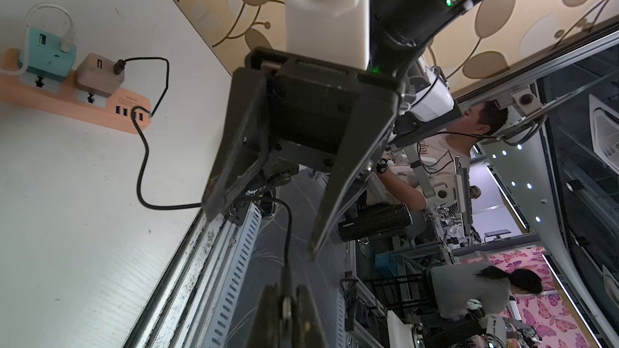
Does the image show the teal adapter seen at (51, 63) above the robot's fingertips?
yes
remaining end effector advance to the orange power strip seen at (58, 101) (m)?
0.234
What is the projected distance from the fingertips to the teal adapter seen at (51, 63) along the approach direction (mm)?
230
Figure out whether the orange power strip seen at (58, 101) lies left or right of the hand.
left
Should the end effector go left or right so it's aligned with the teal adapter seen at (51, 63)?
left
